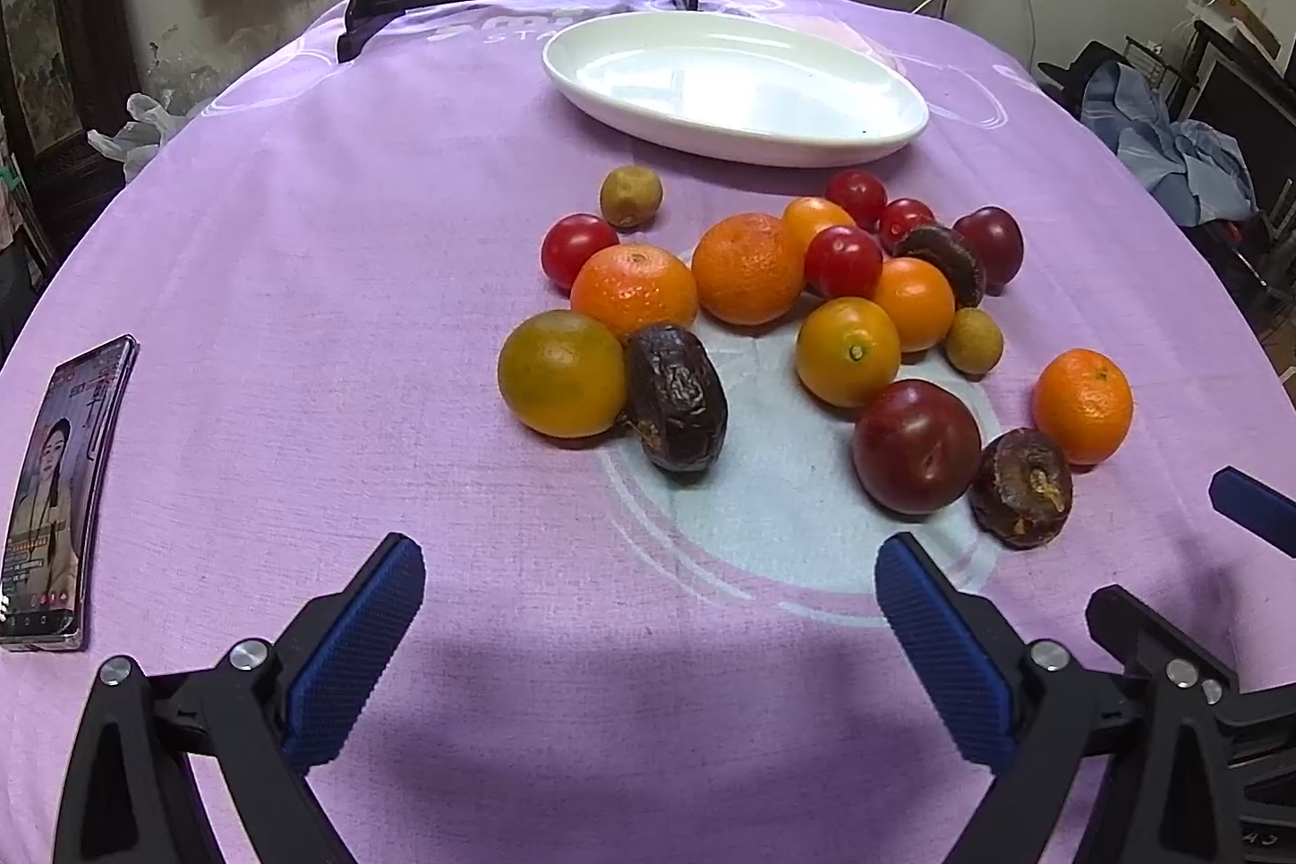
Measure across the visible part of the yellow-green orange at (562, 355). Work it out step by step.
Real size ≈ 3.8 cm
Opposite edges: (562, 310), (562, 438)
Apparent size = 438 − 310 = 128 px
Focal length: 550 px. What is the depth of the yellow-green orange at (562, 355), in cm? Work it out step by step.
Depth = focal length × real size ÷ apparent size = 550 × 3.8 ÷ 128 = 16.3 cm
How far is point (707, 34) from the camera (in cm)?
38.7
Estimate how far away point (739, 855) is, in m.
0.100
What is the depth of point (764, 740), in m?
0.120
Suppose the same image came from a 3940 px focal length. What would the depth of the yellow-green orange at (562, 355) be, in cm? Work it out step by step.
Depth = focal length × real size ÷ apparent size = 3940 × 3.8 ÷ 128 = 117.0 cm
